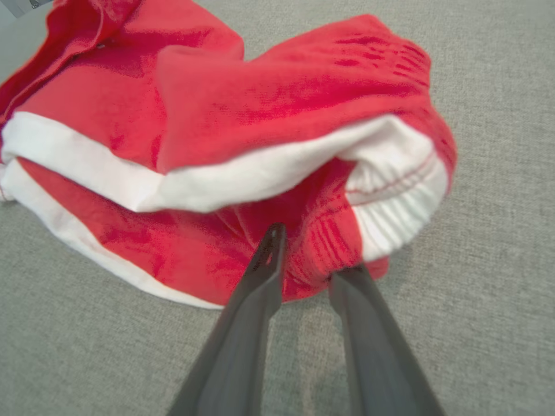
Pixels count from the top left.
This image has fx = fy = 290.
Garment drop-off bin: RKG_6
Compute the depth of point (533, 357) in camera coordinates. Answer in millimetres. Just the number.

96

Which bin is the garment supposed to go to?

RKG_6

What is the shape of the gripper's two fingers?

Long and narrow, tapering to tips

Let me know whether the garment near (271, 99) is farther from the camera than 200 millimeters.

No

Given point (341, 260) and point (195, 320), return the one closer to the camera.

point (341, 260)

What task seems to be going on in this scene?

The robot seems to be handling a garment, perhaps to straighten or fold it.

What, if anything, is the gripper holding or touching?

The gripper appears to be touching or pinching the red and white fabric.

